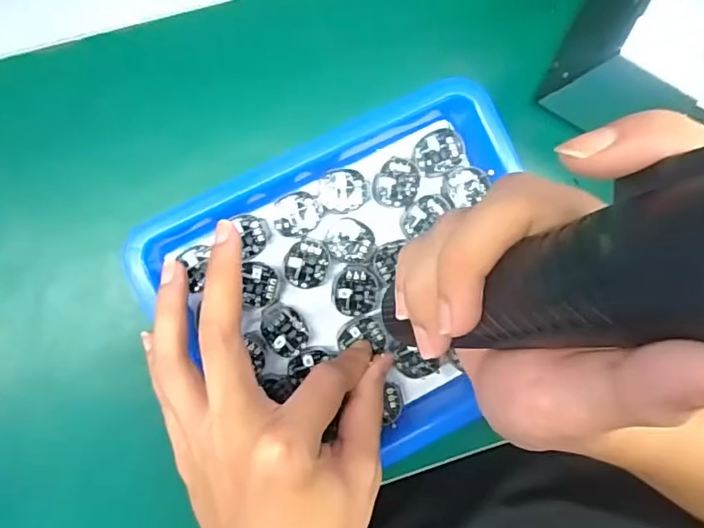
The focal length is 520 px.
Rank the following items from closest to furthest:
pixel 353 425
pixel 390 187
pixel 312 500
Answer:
pixel 312 500 < pixel 353 425 < pixel 390 187

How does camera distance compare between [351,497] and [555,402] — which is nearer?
[555,402]

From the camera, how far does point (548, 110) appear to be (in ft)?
1.03

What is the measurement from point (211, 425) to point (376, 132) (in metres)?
0.18

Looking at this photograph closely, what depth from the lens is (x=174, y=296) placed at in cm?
24.2

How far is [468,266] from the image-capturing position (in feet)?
0.54

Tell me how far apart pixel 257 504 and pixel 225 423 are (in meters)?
0.04

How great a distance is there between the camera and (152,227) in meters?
0.26

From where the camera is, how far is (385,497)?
11.87 inches

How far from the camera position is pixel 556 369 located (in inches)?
6.17

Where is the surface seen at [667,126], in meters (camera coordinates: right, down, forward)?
(0.074, -0.032, 0.129)

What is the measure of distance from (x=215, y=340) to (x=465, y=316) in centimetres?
11.0

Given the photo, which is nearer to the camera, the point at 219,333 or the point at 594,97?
the point at 219,333

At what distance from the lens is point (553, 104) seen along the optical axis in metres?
0.31

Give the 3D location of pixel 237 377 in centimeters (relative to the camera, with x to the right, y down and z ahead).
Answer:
(-5.0, 4.9, 22.2)

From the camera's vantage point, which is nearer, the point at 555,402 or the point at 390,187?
the point at 555,402

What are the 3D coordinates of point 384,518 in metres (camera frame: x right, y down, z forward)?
(0.017, 0.140, 0.288)

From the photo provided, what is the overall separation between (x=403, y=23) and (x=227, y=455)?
0.27m

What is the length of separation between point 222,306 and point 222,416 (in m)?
0.05

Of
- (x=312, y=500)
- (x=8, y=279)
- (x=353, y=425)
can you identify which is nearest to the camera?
(x=312, y=500)

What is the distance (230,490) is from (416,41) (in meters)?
0.28

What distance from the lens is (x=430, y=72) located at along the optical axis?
32.8cm

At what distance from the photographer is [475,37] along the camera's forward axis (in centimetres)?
32.6
